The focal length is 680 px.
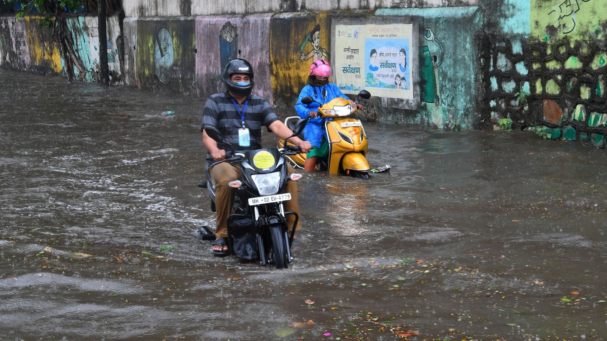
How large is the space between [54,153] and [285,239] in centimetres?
635

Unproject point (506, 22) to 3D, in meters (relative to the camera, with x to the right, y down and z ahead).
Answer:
(2.96, -2.17, 9.98)

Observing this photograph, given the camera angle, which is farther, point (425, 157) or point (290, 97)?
point (290, 97)

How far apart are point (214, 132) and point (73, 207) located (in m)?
2.57

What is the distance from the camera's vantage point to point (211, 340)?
3842 millimetres

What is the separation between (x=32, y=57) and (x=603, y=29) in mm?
24032

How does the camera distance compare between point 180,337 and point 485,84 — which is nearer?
point 180,337

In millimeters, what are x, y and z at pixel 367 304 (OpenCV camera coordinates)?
(402, 846, 4312)

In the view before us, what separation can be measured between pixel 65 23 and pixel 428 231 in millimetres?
21099

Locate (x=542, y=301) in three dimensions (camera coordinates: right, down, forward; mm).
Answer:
(1478, 810, 4227)

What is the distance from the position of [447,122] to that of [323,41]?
11.0 ft

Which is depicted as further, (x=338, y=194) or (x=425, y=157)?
(x=425, y=157)

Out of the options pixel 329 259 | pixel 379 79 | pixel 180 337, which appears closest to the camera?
pixel 180 337

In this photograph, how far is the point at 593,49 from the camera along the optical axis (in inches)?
348

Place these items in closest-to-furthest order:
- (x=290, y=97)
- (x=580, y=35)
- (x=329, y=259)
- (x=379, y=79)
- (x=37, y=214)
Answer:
(x=329, y=259)
(x=37, y=214)
(x=580, y=35)
(x=379, y=79)
(x=290, y=97)

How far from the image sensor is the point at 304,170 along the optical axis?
8.87 metres

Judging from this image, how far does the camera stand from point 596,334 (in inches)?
146

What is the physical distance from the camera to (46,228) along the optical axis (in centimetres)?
619

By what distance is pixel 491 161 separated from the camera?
28.5ft

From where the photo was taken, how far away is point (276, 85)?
14664mm

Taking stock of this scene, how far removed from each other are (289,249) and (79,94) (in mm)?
15410

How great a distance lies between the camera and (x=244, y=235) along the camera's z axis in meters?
5.44

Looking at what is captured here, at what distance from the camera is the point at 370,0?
39.7ft
